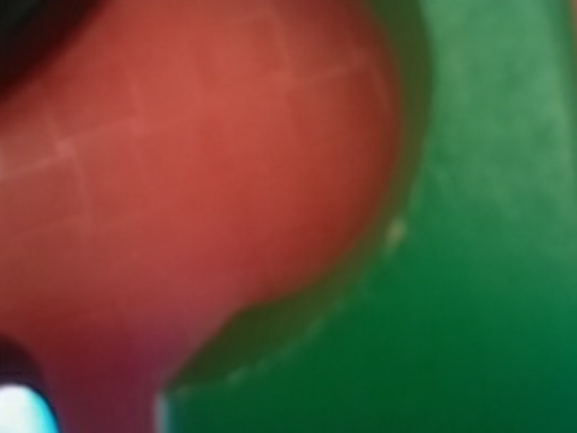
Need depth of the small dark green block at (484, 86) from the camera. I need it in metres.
0.045 metres or so.
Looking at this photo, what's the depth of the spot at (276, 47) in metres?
0.075 metres or so.
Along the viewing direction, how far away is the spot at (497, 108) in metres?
Close to 0.044 metres.
